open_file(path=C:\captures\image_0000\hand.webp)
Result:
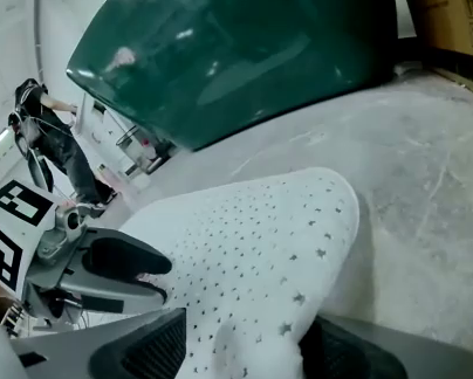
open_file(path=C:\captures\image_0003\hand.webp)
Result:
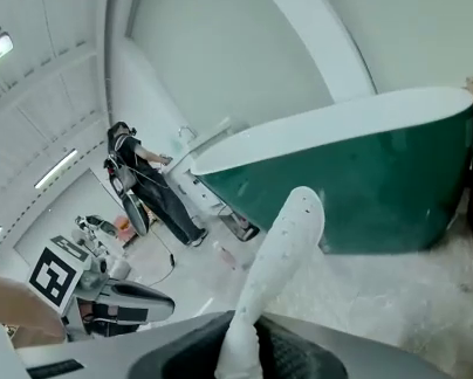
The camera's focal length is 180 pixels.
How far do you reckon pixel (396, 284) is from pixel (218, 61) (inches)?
About 69.0 inches
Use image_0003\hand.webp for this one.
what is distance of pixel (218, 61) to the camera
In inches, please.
About 51.1 inches
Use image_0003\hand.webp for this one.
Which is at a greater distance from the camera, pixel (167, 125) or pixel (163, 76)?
Pixel (167, 125)
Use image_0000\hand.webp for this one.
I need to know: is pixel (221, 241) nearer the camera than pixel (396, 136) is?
Yes
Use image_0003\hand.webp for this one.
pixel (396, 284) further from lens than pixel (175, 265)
No
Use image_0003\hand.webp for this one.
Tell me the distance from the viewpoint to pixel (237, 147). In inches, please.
About 47.7 inches
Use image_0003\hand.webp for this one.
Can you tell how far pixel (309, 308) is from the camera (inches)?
About 22.1 inches
